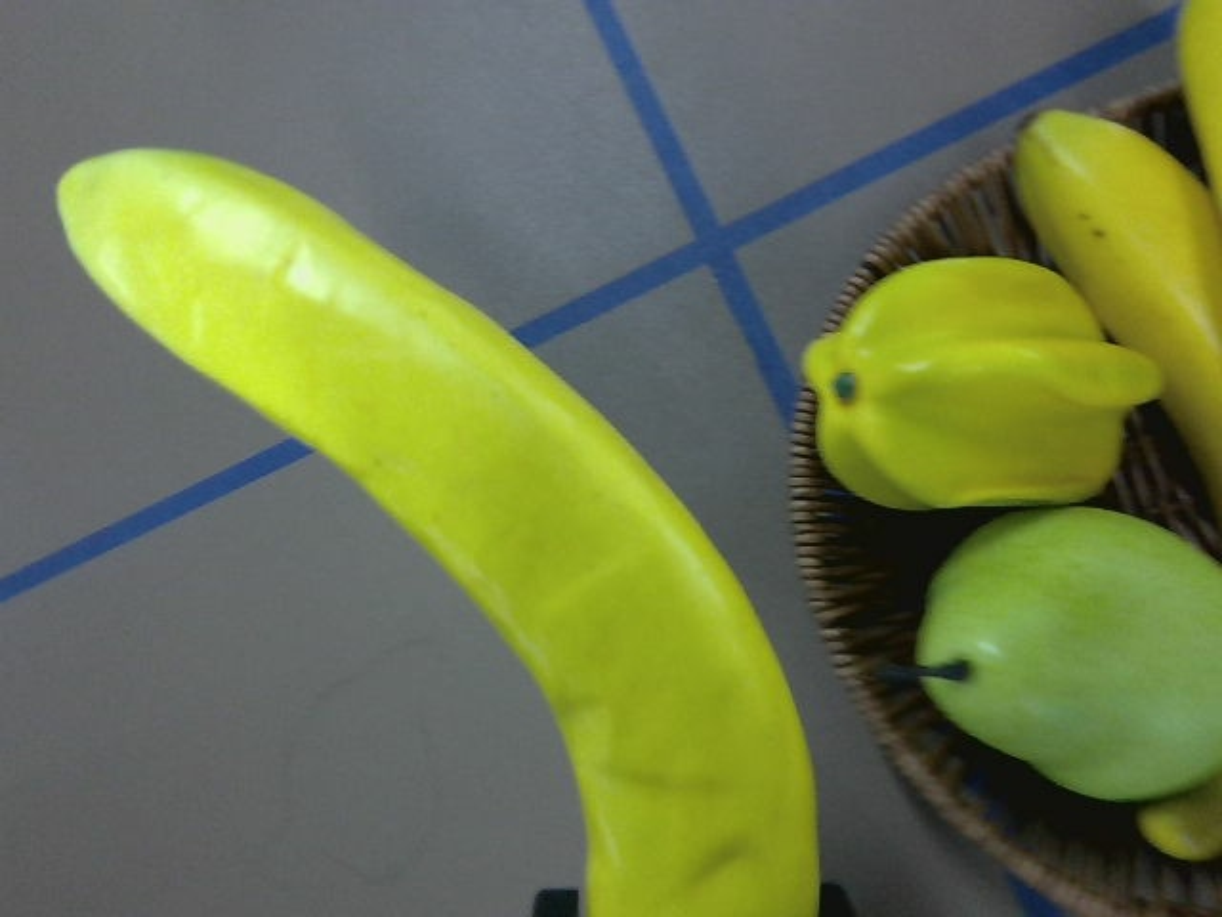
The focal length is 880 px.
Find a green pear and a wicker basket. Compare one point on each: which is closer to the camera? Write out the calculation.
Green pear: at (1072, 635), depth ≈ 20.5 cm
Wicker basket: at (867, 558), depth ≈ 26.6 cm
Comparison: 20.5 < 26.6
Answer: green pear
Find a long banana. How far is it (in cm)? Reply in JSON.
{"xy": [1127, 224], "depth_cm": 23.2}
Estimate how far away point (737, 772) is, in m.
0.132
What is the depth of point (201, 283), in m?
0.153
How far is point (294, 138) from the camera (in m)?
0.387
